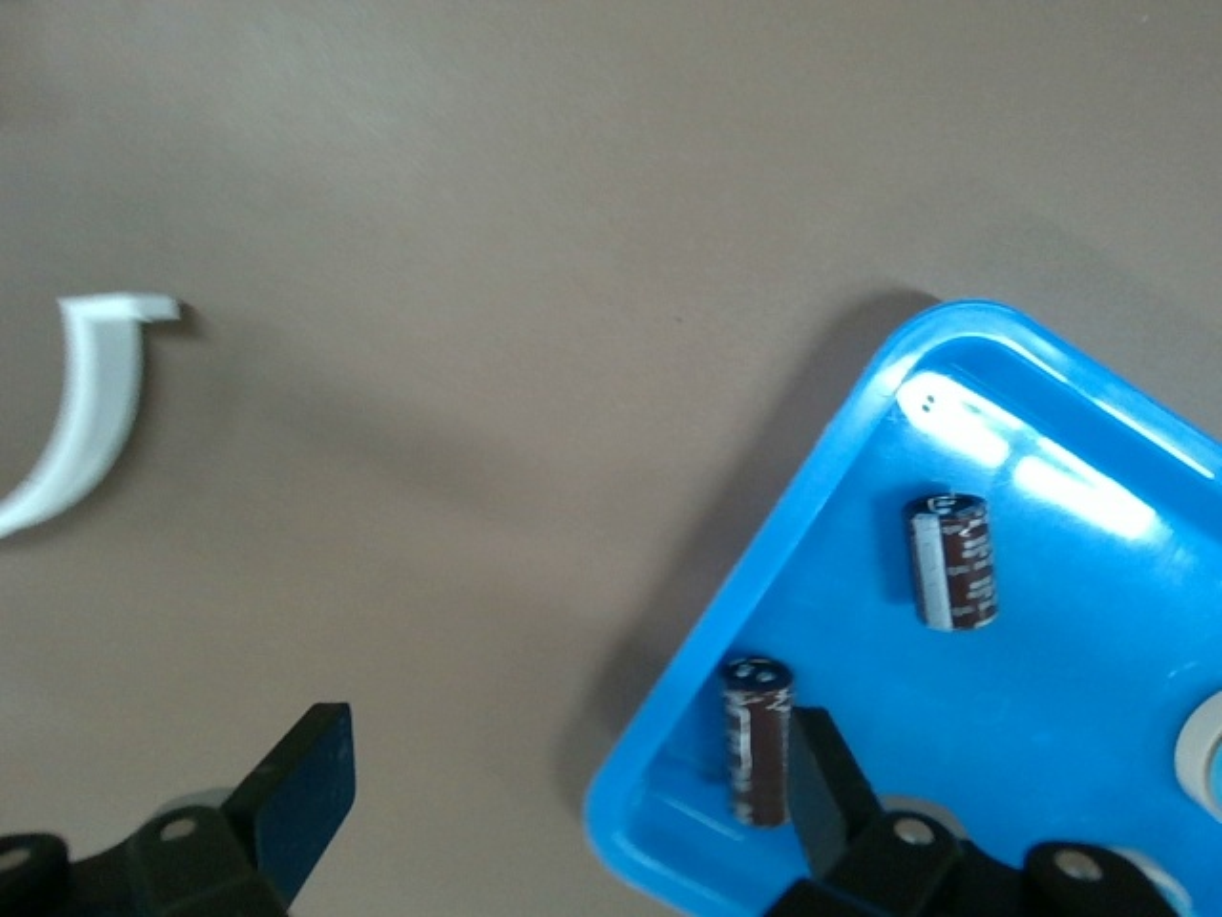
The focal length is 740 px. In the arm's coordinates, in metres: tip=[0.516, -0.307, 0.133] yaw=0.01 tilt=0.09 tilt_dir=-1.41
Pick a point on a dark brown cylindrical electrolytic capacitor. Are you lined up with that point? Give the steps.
Dark brown cylindrical electrolytic capacitor: pixel (757, 682)
Spot straight below the gripper: (587, 559)
Offset right in the picture ≈ 0.066 m
Offset up in the picture ≈ -0.045 m
Picture right, in the arm's axes = (cos(yaw), sin(yaw)) = (cos(0.01), sin(0.01)) = (1.000, 0.010)
Picture up, in the arm's axes = (-sin(yaw), cos(yaw)) = (-0.010, 1.000)
Move = offset right × picture right + offset up × picture up = 0.066 × (1.000, 0.010) + (-0.045) × (-0.010, 1.000) = (0.066, -0.044) m
Target = tip + move = (0.516, -0.307) + (0.066, -0.044) = (0.582, -0.351) m
Distance to move = √(0.066² + (-0.044)²) = 0.079 m
Lined up (within 0.02 m)? 0.079 ≥ 0.02, so no
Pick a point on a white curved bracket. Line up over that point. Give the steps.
White curved bracket: pixel (104, 358)
Spot straight below the gripper: (587, 559)
Offset right in the picture ≈ -0.172 m
Offset up in the picture ≈ 0.086 m
Picture right, in the arm's axes = (cos(yaw), sin(yaw)) = (cos(0.01), sin(0.01)) = (1.000, 0.010)
Picture up, in the arm's axes = (-sin(yaw), cos(yaw)) = (-0.010, 1.000)
Move = offset right × picture right + offset up × picture up = -0.172 × (1.000, 0.010) + 0.086 × (-0.010, 1.000) = (-0.173, 0.084) m
Target = tip + move = (0.516, -0.307) + (-0.173, 0.084) = (0.343, -0.223) m
Distance to move = √((-0.173)² + 0.084²) = 0.192 m
Lined up already (within 0.02 m)? 0.192 ≥ 0.02, so no
